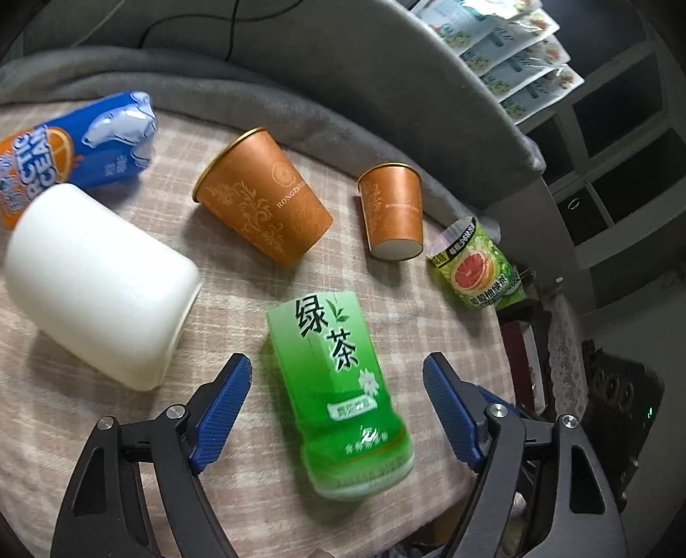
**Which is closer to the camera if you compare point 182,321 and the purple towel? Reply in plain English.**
I'd need a view that shows the purple towel, and this one doesn't.

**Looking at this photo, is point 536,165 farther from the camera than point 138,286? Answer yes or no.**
Yes.

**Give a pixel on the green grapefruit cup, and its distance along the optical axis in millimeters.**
475,264, 277 mm

